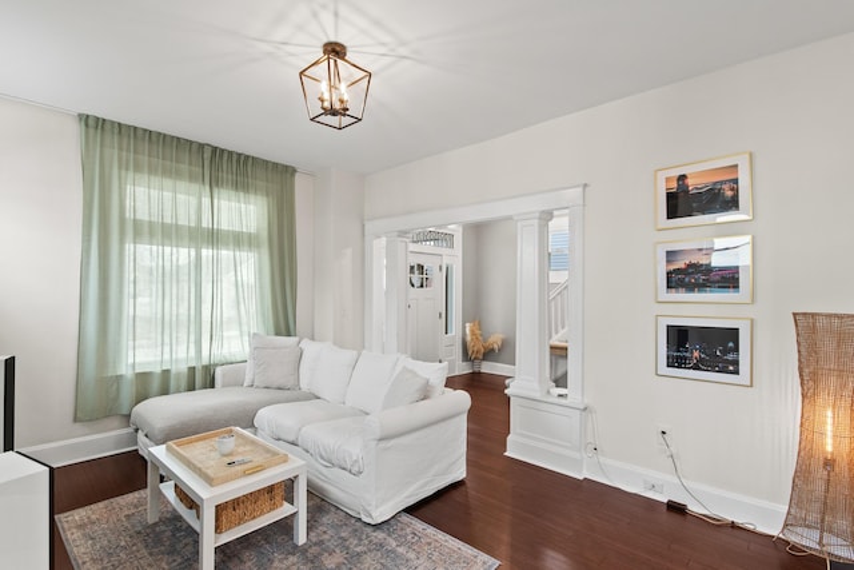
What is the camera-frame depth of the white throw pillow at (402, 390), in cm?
288.7
